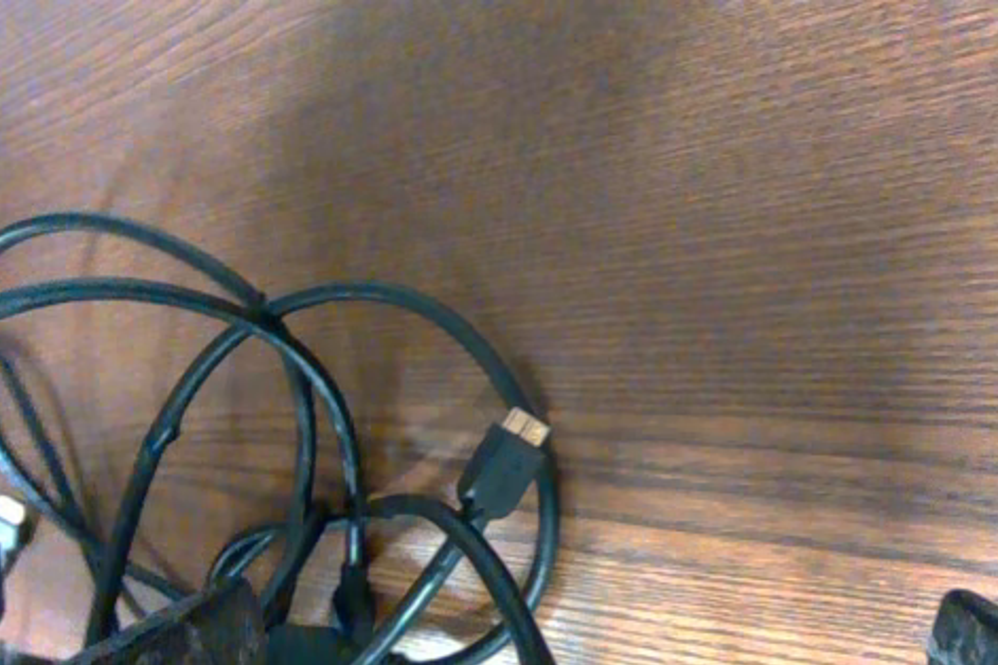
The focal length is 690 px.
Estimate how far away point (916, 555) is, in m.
0.138
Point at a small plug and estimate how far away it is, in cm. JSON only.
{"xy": [11, 528], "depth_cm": 35.2}
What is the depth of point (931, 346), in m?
0.135
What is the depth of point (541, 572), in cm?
18.1
